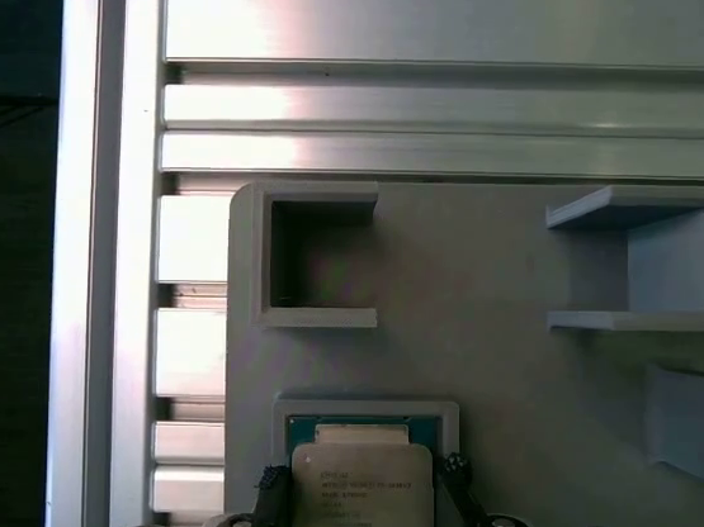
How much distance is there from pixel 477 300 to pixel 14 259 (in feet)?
3.65

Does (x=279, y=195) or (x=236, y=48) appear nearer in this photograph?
(x=279, y=195)

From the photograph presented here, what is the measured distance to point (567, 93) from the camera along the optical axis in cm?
18.4

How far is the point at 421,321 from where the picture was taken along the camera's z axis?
170 millimetres

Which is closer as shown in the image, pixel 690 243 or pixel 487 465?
pixel 690 243

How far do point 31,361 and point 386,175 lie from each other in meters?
1.07

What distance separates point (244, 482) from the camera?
16.2 centimetres

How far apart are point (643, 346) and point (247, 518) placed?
5.48 inches

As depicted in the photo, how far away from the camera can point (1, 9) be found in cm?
104.5

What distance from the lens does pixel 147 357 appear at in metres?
0.17

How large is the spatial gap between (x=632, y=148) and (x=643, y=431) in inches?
3.85

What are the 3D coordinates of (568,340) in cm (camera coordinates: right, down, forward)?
(7.3, 2.6, 17.0)

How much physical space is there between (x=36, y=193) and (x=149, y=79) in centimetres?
101.9

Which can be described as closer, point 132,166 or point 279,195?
point 279,195

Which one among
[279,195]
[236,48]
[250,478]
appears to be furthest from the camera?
[236,48]

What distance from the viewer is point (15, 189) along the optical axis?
1.01 m

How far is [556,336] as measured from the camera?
0.558 feet

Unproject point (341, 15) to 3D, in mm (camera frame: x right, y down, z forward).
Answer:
(-4, -89, 184)

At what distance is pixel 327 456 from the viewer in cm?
14.8

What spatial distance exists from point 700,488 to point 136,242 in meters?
0.21

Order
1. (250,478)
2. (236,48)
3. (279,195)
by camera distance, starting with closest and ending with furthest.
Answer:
(279,195)
(250,478)
(236,48)

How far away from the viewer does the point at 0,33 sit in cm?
104.0

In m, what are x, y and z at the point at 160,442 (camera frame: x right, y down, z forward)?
(-0.067, 0.063, 0.171)
